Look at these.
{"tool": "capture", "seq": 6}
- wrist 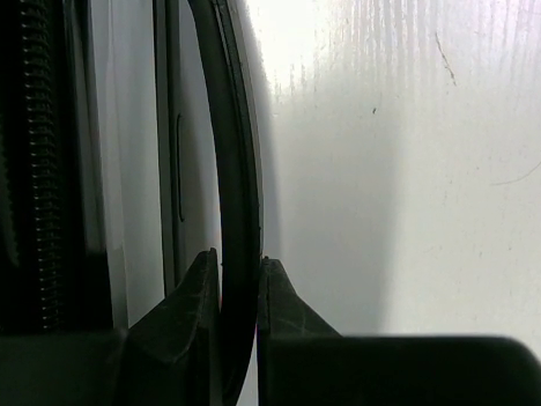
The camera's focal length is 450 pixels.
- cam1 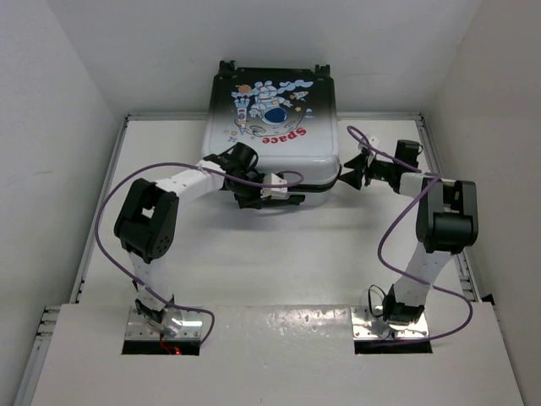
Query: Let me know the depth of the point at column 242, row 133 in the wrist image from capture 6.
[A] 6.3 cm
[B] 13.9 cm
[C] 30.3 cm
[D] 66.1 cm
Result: [B] 13.9 cm
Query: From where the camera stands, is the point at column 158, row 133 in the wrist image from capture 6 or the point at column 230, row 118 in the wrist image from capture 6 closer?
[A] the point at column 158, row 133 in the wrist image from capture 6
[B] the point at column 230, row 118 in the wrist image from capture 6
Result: [B] the point at column 230, row 118 in the wrist image from capture 6
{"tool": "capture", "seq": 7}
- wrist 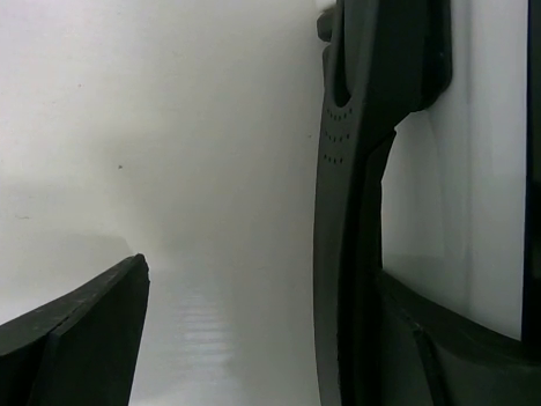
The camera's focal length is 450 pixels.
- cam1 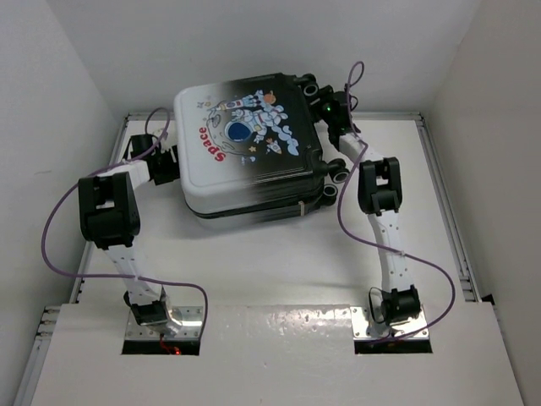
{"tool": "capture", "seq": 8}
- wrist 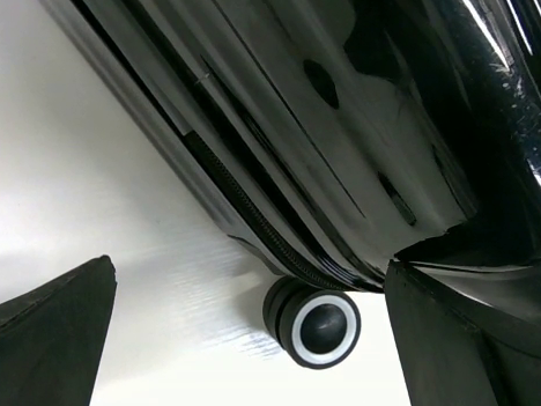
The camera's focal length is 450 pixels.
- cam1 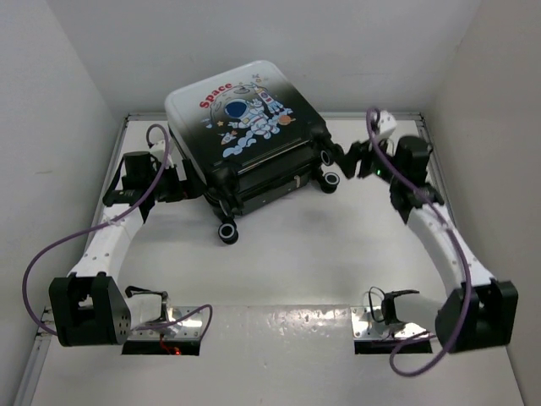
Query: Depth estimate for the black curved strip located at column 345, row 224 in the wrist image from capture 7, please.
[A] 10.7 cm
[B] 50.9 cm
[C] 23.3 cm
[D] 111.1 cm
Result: [A] 10.7 cm
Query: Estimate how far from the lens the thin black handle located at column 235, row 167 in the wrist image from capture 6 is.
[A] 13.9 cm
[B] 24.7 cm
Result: [A] 13.9 cm
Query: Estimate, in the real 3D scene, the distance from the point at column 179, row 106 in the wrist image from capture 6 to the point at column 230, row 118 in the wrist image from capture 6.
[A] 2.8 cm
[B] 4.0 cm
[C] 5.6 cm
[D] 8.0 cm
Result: [C] 5.6 cm
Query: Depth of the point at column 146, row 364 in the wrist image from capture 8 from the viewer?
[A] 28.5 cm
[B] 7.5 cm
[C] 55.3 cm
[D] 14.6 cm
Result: [A] 28.5 cm
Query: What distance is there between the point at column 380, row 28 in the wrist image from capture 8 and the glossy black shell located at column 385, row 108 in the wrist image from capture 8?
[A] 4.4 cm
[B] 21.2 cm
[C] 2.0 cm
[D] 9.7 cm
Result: [C] 2.0 cm
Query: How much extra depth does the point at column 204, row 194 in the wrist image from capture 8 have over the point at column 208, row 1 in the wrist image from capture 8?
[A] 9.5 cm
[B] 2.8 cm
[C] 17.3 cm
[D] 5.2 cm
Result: [C] 17.3 cm
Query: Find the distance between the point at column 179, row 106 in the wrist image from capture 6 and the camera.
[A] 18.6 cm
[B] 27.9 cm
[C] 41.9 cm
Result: [A] 18.6 cm
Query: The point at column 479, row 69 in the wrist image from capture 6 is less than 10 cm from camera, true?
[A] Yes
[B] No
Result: [B] No
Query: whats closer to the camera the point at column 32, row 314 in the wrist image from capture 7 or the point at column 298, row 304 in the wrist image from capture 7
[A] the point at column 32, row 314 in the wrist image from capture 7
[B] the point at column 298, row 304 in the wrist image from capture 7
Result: [A] the point at column 32, row 314 in the wrist image from capture 7
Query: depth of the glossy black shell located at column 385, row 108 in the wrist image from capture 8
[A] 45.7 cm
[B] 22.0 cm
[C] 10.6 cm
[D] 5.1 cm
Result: [C] 10.6 cm
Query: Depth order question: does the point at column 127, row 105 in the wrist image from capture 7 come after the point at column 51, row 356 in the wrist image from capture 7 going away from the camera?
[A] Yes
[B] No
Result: [A] Yes
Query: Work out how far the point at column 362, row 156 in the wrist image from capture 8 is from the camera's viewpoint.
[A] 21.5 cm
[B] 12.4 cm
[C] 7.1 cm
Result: [B] 12.4 cm
